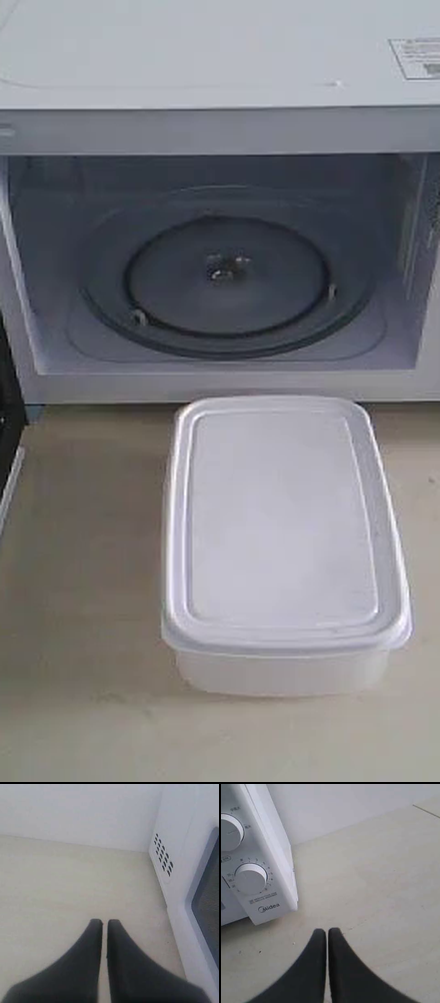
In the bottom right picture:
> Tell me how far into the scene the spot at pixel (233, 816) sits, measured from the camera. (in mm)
approx. 284 mm
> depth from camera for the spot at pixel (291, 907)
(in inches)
approx. 15.4 in
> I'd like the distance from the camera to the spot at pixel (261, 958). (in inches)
approx. 14.2 in
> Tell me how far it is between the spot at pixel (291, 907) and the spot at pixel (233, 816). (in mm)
approx. 172 mm
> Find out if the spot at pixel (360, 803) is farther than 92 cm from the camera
nope
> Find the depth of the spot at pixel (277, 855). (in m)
approx. 0.355 m
